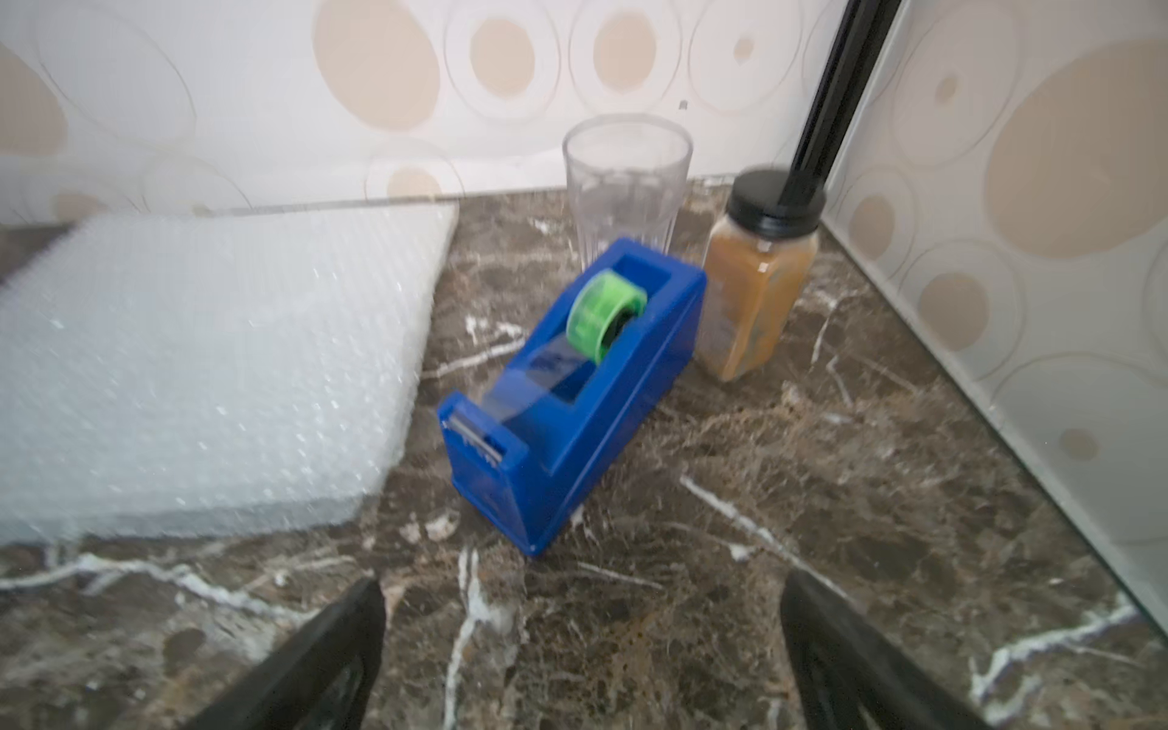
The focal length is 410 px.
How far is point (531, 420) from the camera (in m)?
0.177
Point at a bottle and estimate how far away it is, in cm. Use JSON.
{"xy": [764, 239], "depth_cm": 19.4}
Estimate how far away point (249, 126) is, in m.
0.389
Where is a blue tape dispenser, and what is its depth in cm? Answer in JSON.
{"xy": [618, 373], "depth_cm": 18.2}
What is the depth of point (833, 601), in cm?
8.1
